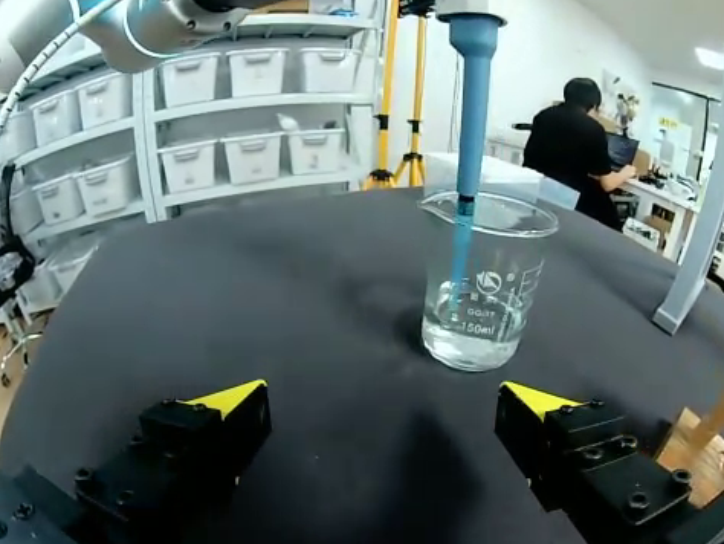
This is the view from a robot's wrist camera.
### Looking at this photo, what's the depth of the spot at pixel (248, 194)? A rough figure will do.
1.73 meters

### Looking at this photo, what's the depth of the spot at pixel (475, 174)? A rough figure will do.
0.13 meters

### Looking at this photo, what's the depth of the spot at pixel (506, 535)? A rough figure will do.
0.08 meters

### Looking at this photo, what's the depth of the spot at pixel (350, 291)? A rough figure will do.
0.23 meters

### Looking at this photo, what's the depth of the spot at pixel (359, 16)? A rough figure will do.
1.61 meters

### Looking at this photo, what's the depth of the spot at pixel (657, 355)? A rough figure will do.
0.15 meters

